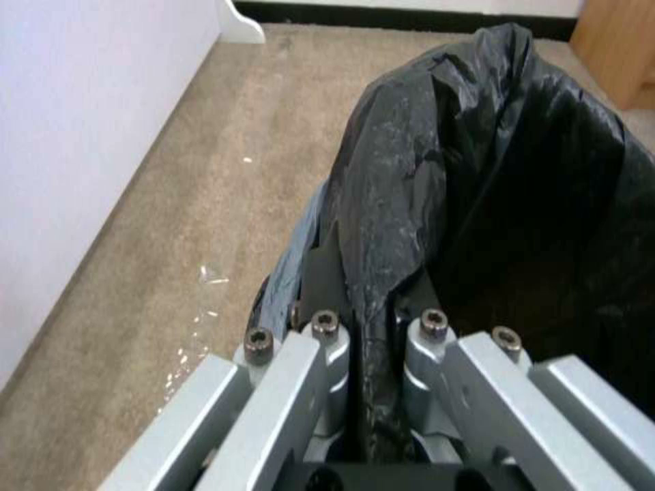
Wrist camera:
(1) Quick check: how far is the spot at (606,141) from the spot at (110,402)? Give it in cm. Just the number.
Solution: 55.3
(2) the depth at the spot at (110,402)? Give it in cm. Just the number.
Solution: 44.5
(3) Find the distance between the spot at (583,147) and the spot at (54,278). Give it in cm. Just the number.
Solution: 63.6
(4) Report the depth value at the spot at (114,378). Give it in cm. Just the number.
Solution: 46.1
